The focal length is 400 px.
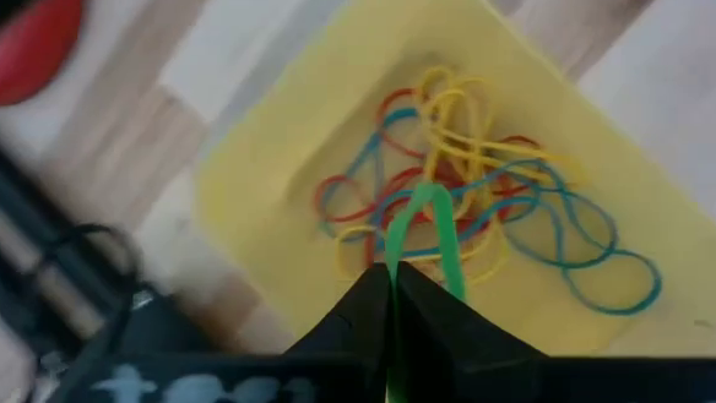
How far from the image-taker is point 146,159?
0.235 meters

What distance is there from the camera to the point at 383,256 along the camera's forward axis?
20.7 centimetres

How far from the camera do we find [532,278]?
0.192 m

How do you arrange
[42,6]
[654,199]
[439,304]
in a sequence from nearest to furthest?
[439,304] < [654,199] < [42,6]

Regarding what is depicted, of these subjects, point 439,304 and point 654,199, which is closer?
point 439,304

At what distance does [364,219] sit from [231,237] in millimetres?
79

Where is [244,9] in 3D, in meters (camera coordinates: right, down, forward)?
(-0.061, -0.104, 0.216)

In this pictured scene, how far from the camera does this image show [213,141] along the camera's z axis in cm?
22.5

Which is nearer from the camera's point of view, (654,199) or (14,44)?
(654,199)

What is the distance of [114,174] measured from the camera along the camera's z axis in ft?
0.790

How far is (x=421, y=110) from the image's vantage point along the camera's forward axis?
0.647ft

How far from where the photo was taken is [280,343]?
22.4 cm

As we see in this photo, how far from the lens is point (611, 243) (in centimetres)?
18.4

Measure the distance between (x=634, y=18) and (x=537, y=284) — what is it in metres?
0.128

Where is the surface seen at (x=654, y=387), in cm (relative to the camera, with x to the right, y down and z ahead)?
(2.7, 1.7, 3.6)

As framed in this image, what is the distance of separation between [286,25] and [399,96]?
0.072 metres

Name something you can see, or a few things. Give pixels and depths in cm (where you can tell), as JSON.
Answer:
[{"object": "bin", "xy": [270, 147], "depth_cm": 21.8}, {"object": "green rubber band", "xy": [437, 237]}]

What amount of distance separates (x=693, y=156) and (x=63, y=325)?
13.82 inches
